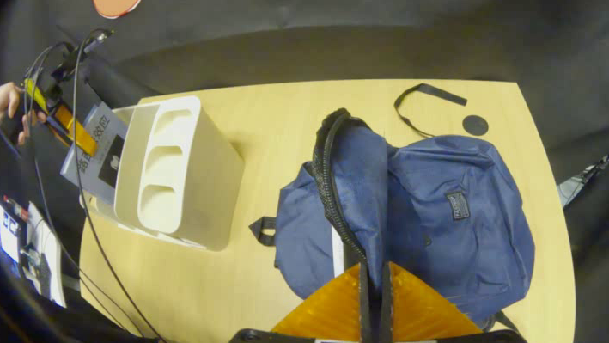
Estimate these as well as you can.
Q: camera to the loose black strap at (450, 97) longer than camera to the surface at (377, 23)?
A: Yep
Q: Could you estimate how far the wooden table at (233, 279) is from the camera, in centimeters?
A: 45.8 centimetres
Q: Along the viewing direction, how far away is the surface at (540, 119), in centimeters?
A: 50.0 centimetres
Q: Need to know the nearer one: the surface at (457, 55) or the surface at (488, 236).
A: The surface at (488, 236)
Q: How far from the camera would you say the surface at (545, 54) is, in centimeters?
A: 35.6 centimetres
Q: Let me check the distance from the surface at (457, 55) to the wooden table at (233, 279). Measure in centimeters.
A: 66.4 centimetres
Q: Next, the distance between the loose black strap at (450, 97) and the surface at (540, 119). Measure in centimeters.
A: 27.6 centimetres
